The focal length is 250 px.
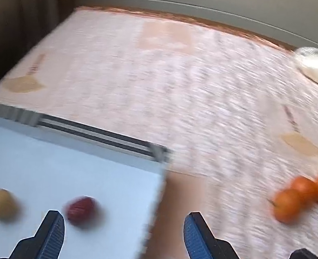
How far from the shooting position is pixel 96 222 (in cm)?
18.9

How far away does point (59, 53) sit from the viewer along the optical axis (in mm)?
380

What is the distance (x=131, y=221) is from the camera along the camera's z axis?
0.195m

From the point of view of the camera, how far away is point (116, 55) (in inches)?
15.39

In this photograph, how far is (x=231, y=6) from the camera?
692 millimetres

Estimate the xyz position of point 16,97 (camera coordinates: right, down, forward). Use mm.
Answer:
(-183, -45, 289)

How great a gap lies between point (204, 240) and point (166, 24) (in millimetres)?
498

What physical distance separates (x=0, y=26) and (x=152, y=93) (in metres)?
0.387

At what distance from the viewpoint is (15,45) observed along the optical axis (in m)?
0.506

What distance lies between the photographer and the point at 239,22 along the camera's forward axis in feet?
2.353

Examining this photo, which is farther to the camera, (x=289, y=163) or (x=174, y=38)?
(x=174, y=38)

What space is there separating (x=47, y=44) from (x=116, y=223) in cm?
35.0

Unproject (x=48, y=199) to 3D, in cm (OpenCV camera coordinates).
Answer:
(-9.5, 5.9, 19.6)

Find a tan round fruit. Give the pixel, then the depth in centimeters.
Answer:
[1,204], 16.4 centimeters

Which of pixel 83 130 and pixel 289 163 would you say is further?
pixel 289 163

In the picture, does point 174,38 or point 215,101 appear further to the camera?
point 174,38

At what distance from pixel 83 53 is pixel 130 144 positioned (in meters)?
0.236

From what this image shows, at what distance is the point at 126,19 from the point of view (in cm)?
51.2

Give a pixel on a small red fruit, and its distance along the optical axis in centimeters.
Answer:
(81, 211), 17.7 centimeters
